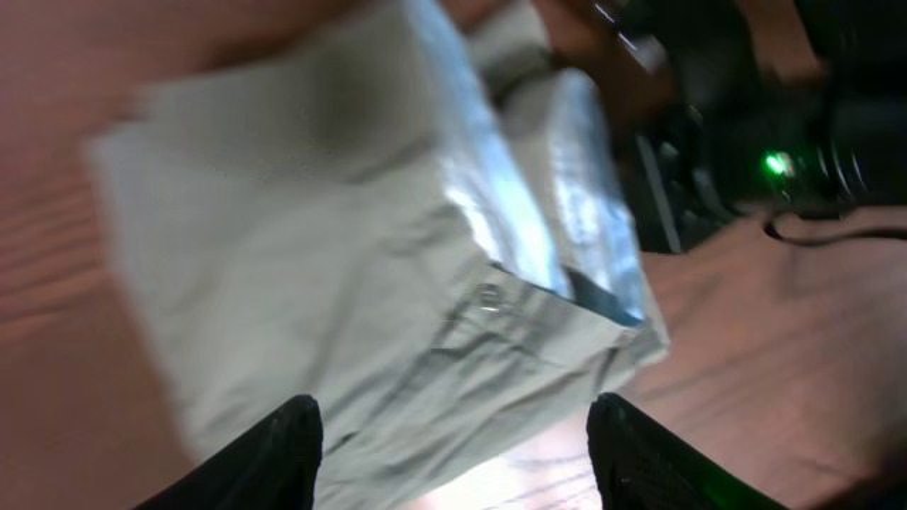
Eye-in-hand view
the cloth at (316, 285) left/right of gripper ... left
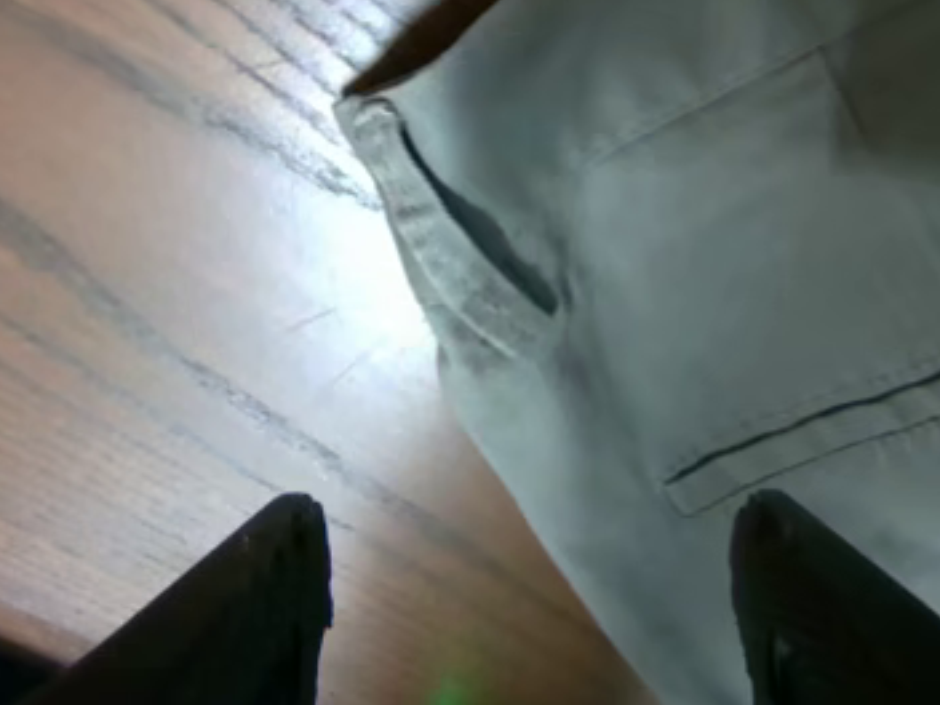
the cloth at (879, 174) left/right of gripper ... right
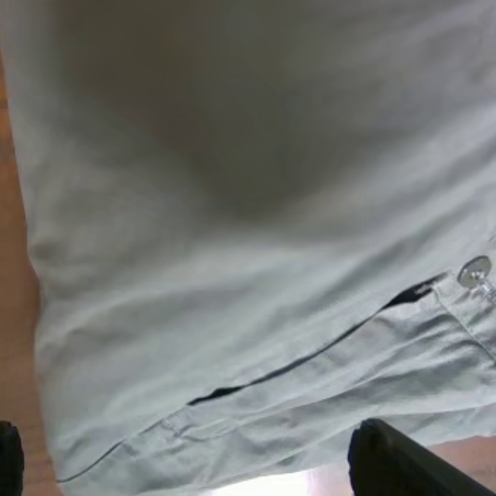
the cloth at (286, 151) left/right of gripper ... right
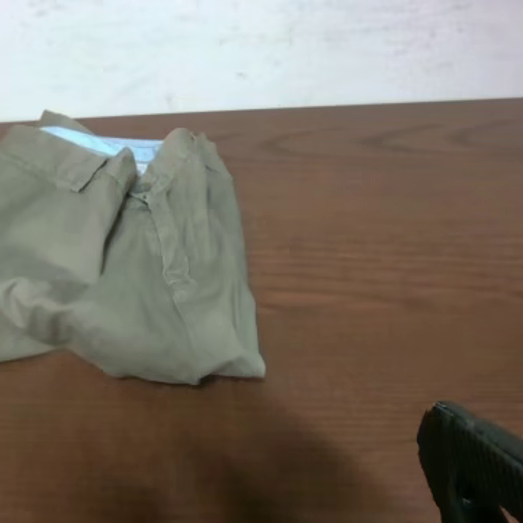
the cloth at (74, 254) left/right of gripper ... left
